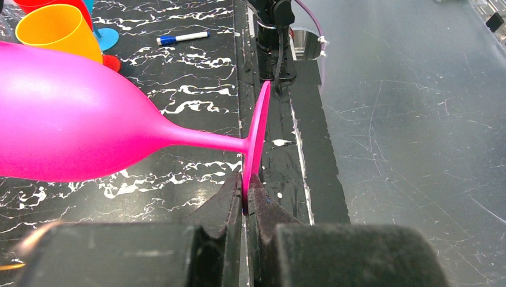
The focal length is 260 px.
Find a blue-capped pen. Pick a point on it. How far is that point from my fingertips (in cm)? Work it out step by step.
Where the fingertips would meet: pixel (244, 176), depth: about 14.9 cm
Blue-capped pen: pixel (166, 40), depth: about 54.2 cm
Ahead = object depth - fingertip depth = 54.2 - 14.9 = 39.3 cm
Right of the fingertips: about -17.1 cm
Down from the fingertips: about -24.1 cm
Total distance = sqrt(ahead^2 + right^2 + down^2) = sqrt(39.3^2 + (-17.1)^2 + (-24.1)^2) = 49.2 cm
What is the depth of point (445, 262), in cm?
33.7
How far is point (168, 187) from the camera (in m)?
0.397
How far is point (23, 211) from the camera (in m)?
0.386
